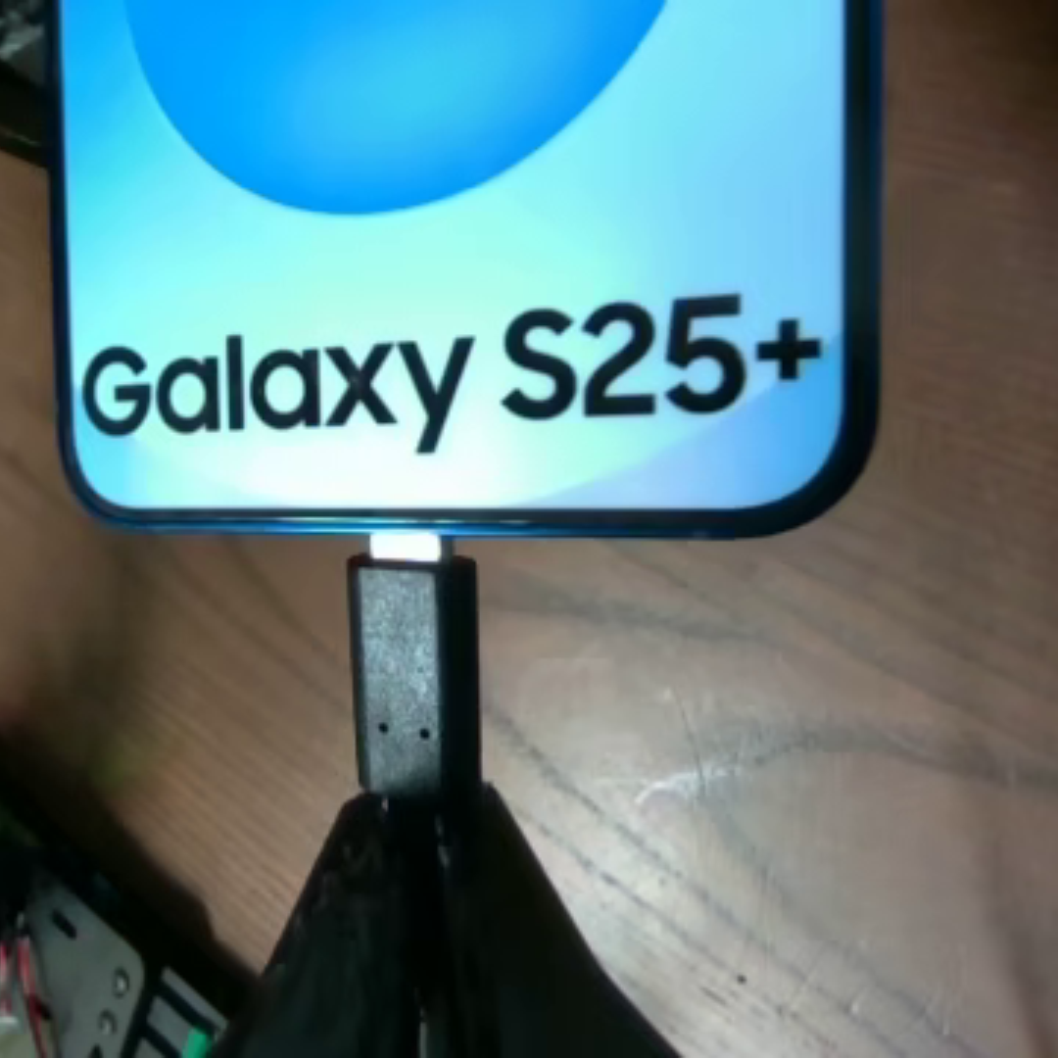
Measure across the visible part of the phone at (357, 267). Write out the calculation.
Actual span ≈ 7.0 cm
Edge pixels: (57, 267), (877, 267)
Span in pixels = 877 - 57 = 820 px
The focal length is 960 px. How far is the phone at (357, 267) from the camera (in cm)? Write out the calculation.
Distance from the camera = focal length * actual span / span in pixels = 960 * 7.0 / 820 = 8.2 cm
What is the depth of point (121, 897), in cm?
38.1
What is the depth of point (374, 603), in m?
0.088
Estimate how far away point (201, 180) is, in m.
0.083
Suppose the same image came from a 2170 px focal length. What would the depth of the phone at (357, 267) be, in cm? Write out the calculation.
Distance from the camera = focal length * actual span / span in pixels = 2170 * 7.0 / 820 = 18.5 cm
